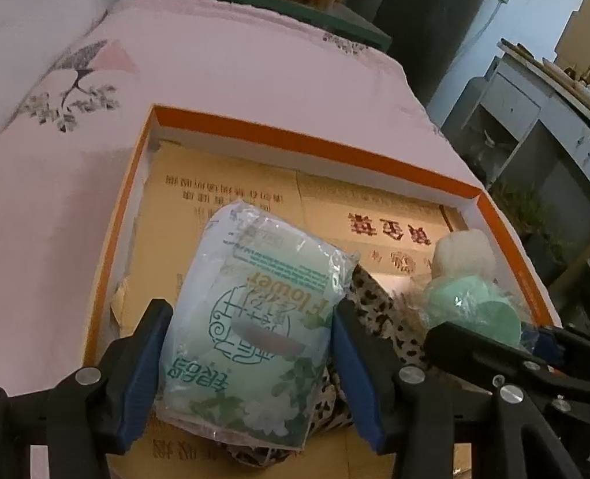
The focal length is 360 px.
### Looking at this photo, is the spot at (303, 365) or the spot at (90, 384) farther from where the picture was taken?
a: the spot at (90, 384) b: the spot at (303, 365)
b

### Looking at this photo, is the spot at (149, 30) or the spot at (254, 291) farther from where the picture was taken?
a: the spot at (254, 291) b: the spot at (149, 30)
b

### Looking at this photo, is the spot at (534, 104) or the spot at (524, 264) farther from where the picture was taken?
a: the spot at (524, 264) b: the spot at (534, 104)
b

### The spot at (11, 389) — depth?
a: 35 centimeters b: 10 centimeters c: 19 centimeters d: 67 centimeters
b

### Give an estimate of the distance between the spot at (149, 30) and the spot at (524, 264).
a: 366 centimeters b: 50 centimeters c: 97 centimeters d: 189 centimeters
b

